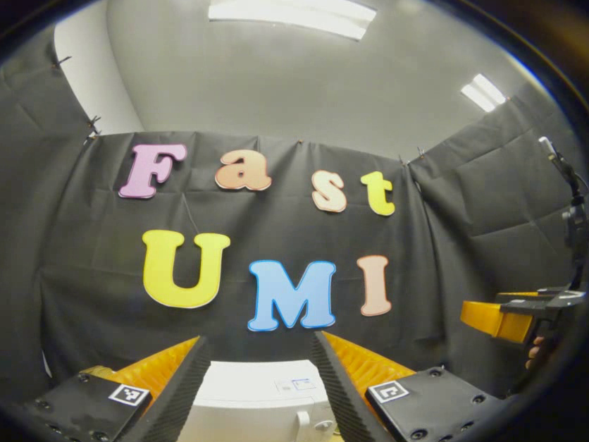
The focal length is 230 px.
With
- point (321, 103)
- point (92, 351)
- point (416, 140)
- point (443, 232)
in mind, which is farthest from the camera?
point (416, 140)

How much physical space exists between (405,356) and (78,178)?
73.44 inches

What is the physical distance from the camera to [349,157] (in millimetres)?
1371

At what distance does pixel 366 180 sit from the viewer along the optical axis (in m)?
1.285

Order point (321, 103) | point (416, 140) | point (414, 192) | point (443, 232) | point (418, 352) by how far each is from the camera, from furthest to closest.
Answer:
1. point (416, 140)
2. point (321, 103)
3. point (414, 192)
4. point (443, 232)
5. point (418, 352)

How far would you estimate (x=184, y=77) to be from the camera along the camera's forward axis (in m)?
1.705

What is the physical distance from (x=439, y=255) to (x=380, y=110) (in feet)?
6.812

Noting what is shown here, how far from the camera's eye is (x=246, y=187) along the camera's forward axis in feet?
3.275

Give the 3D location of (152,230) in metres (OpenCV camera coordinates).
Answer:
(-0.552, 0.034, 0.755)

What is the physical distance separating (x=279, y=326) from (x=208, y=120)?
256.5 centimetres

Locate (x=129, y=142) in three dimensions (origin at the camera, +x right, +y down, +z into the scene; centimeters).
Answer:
(-87.7, -52.3, 92.6)

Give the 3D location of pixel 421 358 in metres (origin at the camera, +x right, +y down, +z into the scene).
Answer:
(0.672, 0.732, 0.777)

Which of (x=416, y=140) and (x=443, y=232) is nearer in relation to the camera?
(x=443, y=232)

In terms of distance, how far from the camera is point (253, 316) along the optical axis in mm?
743

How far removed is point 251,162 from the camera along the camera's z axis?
108.2cm

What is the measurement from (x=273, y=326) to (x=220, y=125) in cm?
254.6

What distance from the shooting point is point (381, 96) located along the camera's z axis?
6.647 ft

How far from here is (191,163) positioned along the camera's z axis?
992 mm

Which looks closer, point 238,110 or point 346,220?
point 346,220

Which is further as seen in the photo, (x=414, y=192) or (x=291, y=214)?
(x=414, y=192)

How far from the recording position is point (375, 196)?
1235 millimetres

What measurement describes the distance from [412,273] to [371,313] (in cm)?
33.1

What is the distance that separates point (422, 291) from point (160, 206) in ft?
4.264
